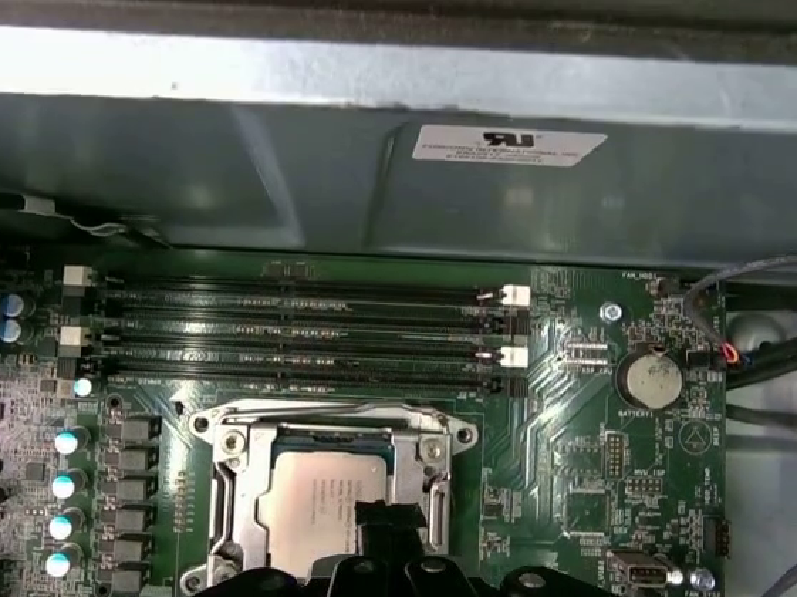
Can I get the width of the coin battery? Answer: 0.9in
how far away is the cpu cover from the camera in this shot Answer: 7.8in
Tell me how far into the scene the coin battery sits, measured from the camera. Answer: 7.8in
